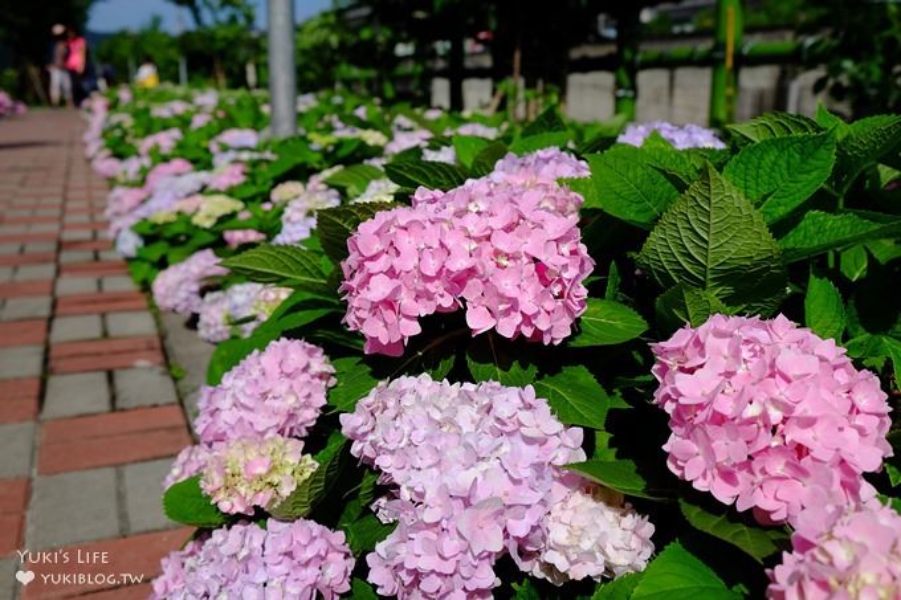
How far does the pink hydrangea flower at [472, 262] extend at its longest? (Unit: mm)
173
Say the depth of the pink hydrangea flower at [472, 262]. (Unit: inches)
37.7
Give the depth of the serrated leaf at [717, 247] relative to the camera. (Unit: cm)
94.6
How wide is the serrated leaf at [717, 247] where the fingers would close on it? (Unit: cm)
9.8
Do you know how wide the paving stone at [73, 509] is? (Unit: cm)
9.9
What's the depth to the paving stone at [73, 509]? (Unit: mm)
1378
